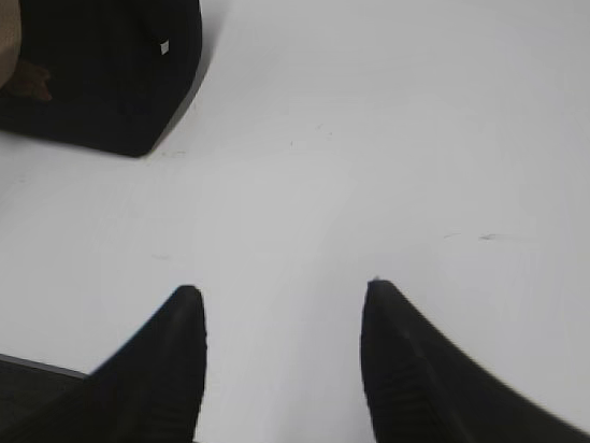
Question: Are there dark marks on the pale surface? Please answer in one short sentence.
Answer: Yes, a few small dark marks are visible on the pale surface.

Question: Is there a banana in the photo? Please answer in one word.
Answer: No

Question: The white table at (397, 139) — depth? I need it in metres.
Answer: 0.428

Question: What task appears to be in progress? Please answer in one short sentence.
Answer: No specific task is evident, as the gripper's fingers are apart over a bare area of the surface.

